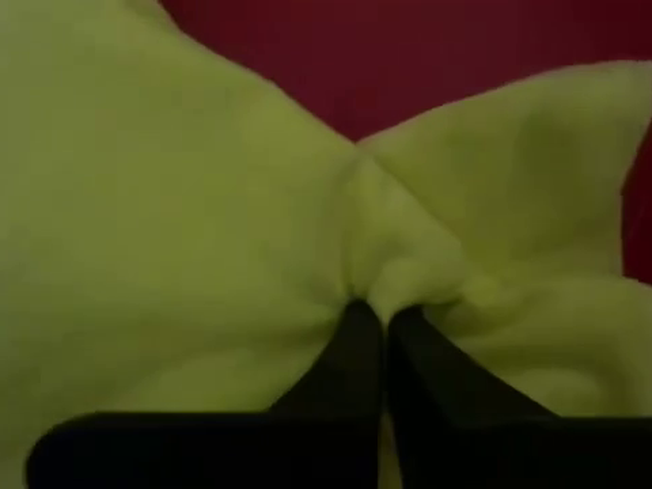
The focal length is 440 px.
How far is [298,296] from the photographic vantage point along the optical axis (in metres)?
0.11

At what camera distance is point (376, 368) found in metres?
0.07

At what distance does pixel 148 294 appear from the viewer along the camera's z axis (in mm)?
102

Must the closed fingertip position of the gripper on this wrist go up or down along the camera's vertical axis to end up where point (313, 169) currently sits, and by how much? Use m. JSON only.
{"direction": "up", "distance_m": 0.038}

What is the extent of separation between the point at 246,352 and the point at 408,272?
43 mm

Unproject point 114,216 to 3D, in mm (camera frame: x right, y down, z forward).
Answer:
(-50, -7, 105)

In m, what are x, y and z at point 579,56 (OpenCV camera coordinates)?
(0.074, -0.055, 0.126)

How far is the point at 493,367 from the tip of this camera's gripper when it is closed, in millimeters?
31

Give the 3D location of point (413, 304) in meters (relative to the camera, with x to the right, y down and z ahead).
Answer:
(0.021, 0.014, 0.105)

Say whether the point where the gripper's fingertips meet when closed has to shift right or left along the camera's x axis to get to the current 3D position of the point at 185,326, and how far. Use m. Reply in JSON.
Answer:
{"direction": "left", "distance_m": 0.046}

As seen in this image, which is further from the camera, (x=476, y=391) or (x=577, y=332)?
(x=577, y=332)

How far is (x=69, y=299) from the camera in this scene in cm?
10.0

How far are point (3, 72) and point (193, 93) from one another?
1.72 inches

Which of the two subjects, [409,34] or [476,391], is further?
[409,34]

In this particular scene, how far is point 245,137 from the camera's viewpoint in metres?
0.11

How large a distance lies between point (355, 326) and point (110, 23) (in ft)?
0.30

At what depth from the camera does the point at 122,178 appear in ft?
0.35

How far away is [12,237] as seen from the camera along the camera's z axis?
0.333 ft

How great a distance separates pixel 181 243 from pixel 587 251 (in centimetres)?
10.3

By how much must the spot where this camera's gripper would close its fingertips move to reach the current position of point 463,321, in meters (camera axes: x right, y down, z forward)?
(0.021, 0.000, 0.000)

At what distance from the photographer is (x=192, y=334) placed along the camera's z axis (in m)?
0.10

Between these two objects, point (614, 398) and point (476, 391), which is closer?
point (476, 391)

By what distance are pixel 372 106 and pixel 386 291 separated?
5.5 cm

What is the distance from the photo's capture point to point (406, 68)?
12.5 cm

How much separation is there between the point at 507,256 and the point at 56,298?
0.11 m
